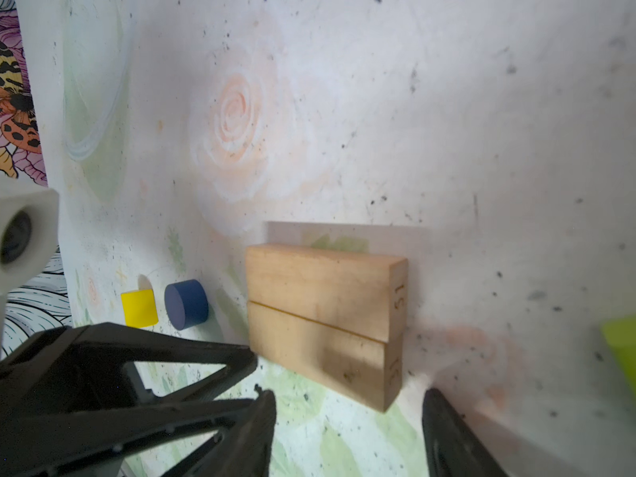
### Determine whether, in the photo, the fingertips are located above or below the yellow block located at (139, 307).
below

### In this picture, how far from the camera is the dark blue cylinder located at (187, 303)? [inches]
about 6.7 inches

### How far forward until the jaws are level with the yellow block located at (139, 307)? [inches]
about 5.0 inches

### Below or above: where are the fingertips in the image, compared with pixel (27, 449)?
above

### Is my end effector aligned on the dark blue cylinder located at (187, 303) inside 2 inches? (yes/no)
no

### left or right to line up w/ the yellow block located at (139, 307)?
left

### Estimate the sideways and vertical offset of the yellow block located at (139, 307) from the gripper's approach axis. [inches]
7.1 inches to the left / 2.2 inches down

